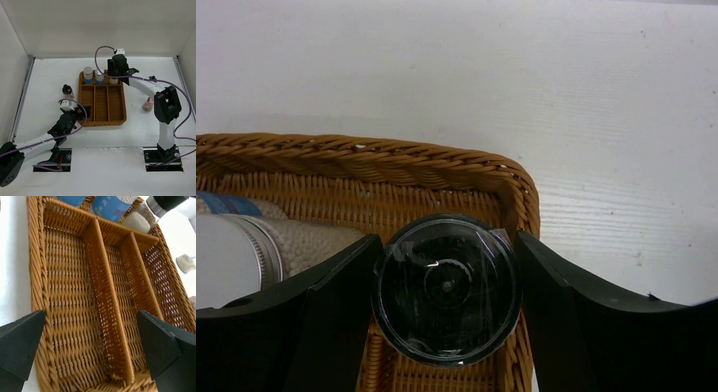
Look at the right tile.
**Question:** how wide would u say the dark-lidded jar at pixel column 444, row 295 is
**Answer:** 5.8 cm, roughly.

**Question:** Looking at this photo, what's the depth of the dark-lidded jar at pixel column 444, row 295?
**Answer:** I'd say 12.7 cm.

